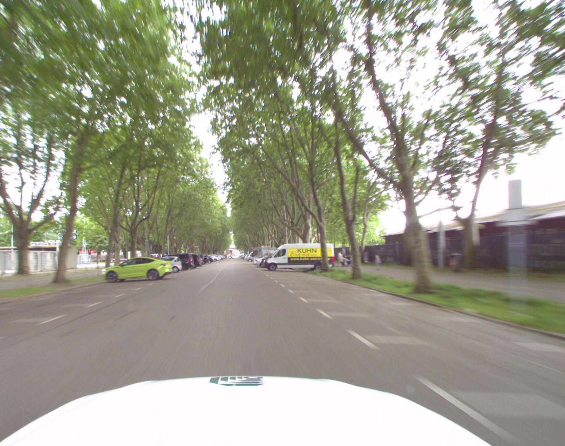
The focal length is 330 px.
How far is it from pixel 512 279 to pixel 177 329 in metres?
15.4

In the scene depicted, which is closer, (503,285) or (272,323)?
(272,323)

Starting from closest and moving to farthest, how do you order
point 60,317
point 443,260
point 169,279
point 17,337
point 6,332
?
point 17,337, point 6,332, point 60,317, point 169,279, point 443,260

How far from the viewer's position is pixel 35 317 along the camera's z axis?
7792 mm

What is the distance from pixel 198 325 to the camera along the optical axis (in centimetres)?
668

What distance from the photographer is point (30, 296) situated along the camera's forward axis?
12.9 m

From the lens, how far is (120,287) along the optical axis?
1568 cm

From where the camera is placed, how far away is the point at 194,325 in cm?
668

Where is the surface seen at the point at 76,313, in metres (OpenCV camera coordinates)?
(-5.85, 2.52, 8.31)

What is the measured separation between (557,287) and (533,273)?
4.98 meters

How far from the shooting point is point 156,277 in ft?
66.0

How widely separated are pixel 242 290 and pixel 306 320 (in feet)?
21.2

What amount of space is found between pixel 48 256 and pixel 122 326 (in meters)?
40.2

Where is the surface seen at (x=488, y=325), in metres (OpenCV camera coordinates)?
(4.65, 2.37, 8.22)

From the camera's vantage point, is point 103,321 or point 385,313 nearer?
point 103,321

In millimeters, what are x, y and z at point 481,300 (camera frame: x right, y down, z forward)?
(6221, 2502, 11451)

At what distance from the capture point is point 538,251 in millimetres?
19072

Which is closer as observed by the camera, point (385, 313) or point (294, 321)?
point (294, 321)

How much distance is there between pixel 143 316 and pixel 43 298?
317 inches

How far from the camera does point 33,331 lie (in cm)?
617

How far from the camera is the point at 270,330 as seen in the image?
21.0ft

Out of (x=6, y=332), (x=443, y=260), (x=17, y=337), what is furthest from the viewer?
(x=443, y=260)

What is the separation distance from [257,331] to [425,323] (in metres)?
4.00
